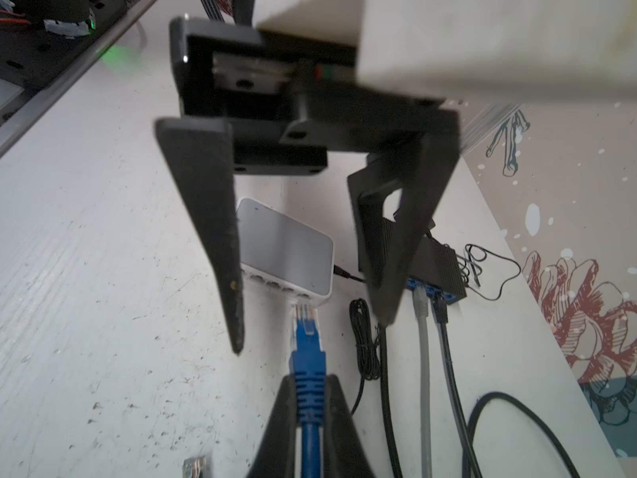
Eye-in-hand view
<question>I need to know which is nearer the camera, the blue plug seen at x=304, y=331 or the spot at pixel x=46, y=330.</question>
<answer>It's the blue plug seen at x=304, y=331.</answer>
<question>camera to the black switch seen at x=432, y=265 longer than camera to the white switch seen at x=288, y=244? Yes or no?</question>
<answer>yes</answer>
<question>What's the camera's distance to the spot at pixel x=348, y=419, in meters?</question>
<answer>It's 0.074m away.</answer>
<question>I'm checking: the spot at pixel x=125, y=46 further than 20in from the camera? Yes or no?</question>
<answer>no</answer>
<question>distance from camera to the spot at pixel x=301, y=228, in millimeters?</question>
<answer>About 261mm from the camera.</answer>
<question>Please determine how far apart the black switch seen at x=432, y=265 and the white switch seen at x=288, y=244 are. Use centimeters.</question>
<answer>About 18.8cm, straight-line.</answer>
